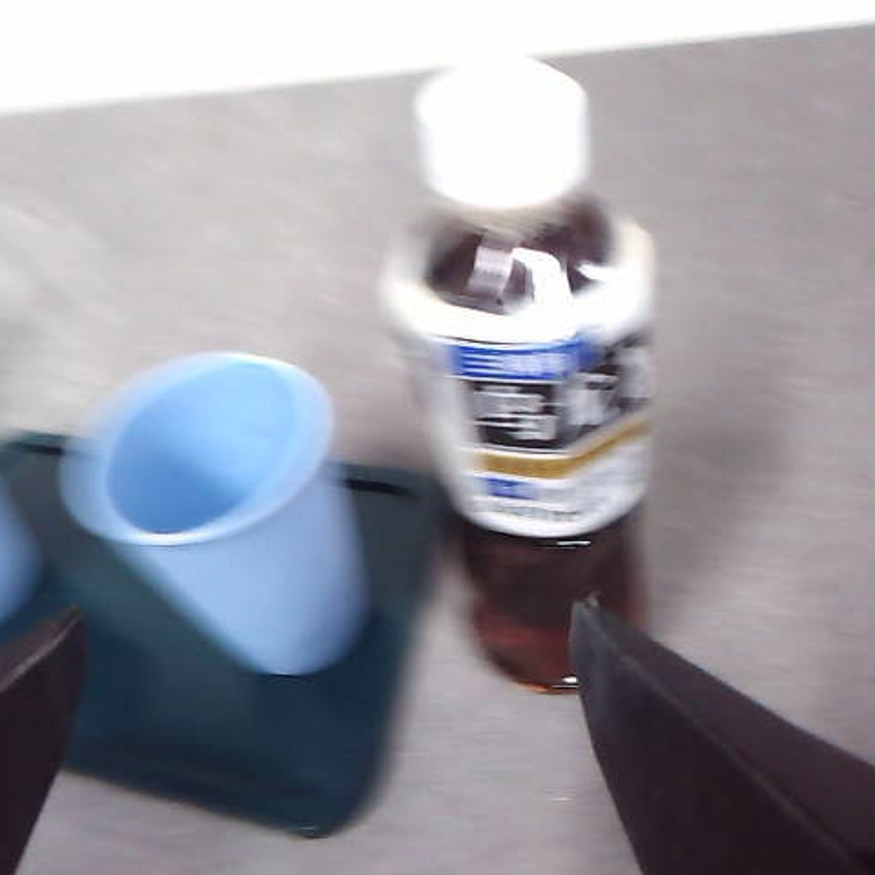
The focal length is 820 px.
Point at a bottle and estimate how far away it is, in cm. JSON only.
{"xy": [518, 292], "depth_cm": 18.1}
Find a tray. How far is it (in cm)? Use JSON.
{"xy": [267, 748], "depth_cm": 30.7}
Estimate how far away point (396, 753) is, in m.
0.299
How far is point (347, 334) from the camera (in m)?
0.469
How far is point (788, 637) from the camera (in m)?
0.293
